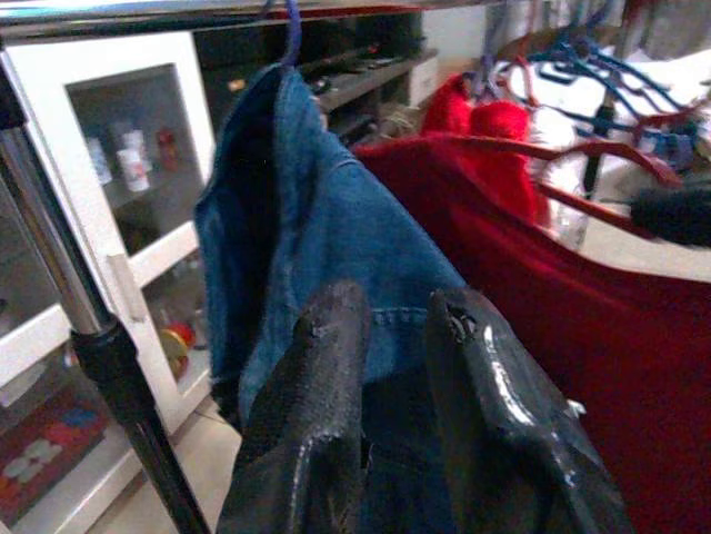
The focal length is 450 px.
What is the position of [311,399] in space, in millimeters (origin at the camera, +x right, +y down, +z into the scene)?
(-7, 19, 63)

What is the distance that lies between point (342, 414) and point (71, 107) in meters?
0.83

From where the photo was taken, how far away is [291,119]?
0.27 metres

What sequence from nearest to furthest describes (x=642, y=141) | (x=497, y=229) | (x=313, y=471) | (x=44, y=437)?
(x=313, y=471), (x=497, y=229), (x=642, y=141), (x=44, y=437)

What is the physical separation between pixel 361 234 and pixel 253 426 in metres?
0.21

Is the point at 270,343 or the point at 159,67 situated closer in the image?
the point at 270,343

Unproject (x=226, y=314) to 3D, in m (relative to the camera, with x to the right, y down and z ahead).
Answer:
(-0.092, 0.033, 0.311)

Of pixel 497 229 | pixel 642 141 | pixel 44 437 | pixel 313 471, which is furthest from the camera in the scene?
pixel 44 437

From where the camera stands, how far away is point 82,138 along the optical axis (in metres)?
0.74

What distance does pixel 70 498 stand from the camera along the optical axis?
2.746 ft

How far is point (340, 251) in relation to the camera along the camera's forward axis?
0.27m

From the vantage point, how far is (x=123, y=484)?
0.91m

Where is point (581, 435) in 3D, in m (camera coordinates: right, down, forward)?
(0.030, 0.023, 0.061)

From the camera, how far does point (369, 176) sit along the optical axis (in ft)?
0.91

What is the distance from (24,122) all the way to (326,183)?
152 millimetres

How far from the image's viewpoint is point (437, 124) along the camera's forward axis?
0.41m

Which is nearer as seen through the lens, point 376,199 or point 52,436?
point 376,199

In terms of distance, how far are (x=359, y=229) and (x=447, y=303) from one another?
192 mm

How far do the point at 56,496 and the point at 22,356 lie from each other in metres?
0.32

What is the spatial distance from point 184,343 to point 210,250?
0.86 metres

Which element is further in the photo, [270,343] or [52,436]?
[52,436]

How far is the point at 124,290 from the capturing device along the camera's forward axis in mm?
828

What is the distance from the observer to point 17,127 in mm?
208
